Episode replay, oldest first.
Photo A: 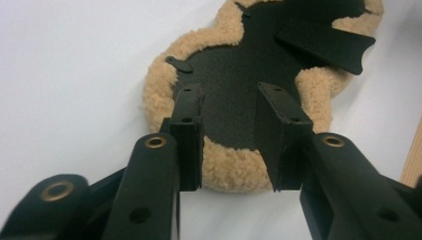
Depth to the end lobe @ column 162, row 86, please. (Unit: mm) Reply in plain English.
Looking through the camera, the end lobe @ column 162, row 86 is about 162 millimetres away.
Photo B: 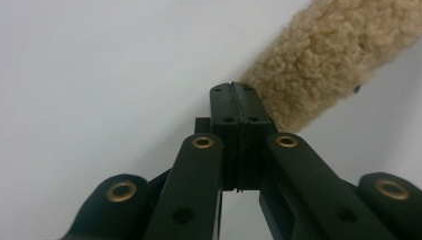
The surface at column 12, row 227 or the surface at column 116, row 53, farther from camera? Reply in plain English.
Of the surface at column 12, row 227 and the surface at column 116, row 53, the more remote from the camera is the surface at column 116, row 53.
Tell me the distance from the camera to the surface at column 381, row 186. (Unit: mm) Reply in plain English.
By my estimate, the surface at column 381, row 186 is 60 millimetres from the camera.
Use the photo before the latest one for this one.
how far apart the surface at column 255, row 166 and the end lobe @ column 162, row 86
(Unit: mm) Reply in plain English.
The straight-line distance between the surface at column 255, row 166 and the end lobe @ column 162, row 86 is 79 millimetres.
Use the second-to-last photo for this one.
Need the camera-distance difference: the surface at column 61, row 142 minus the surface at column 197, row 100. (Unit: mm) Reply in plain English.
How much farther the surface at column 61, row 142 is than the surface at column 197, row 100 from the camera: 65 millimetres.
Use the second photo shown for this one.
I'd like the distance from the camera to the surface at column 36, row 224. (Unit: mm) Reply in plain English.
The camera's distance to the surface at column 36, row 224 comes out to 129 millimetres.
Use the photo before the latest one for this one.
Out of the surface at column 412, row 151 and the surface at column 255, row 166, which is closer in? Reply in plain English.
Between the surface at column 255, row 166 and the surface at column 412, row 151, the nearer to the camera turns out to be the surface at column 255, row 166.
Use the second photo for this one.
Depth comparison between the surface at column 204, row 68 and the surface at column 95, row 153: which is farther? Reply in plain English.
Between the surface at column 204, row 68 and the surface at column 95, row 153, the greater distance from the camera belongs to the surface at column 204, row 68.
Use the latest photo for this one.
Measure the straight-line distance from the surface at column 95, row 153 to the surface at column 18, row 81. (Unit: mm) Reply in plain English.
Straight-line distance, the surface at column 95, row 153 to the surface at column 18, row 81: 83 millimetres.
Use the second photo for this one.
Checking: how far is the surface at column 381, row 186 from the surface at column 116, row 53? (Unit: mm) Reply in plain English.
The direct distance between the surface at column 381, row 186 and the surface at column 116, row 53 works out to 193 millimetres.
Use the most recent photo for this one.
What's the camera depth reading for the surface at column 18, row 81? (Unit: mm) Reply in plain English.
The camera's distance to the surface at column 18, row 81 comes out to 172 millimetres.
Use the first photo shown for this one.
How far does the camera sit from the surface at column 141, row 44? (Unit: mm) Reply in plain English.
Along the camera's viewing axis, the surface at column 141, row 44 is 217 millimetres out.
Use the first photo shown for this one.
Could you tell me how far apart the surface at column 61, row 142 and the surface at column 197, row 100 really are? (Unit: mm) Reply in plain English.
The real-world distance between the surface at column 61, row 142 and the surface at column 197, row 100 is approximately 116 millimetres.
